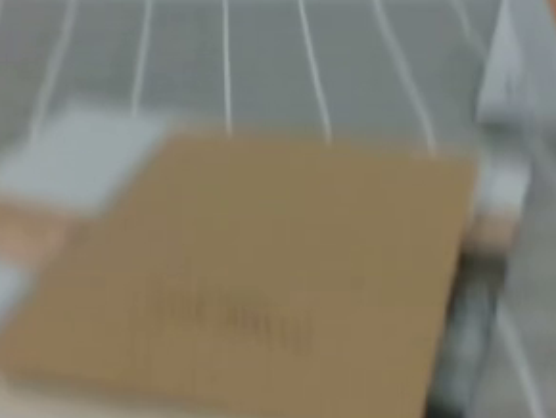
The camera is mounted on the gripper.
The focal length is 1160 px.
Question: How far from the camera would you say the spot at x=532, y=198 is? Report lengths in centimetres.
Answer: 51.1

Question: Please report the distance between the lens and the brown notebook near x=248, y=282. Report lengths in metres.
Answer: 0.421

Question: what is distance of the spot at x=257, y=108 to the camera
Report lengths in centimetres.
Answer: 60.3

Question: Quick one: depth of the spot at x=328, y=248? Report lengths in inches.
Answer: 17.4

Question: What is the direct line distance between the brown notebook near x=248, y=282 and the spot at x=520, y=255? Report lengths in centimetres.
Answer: 11.7

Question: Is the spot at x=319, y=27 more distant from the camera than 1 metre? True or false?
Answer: False.

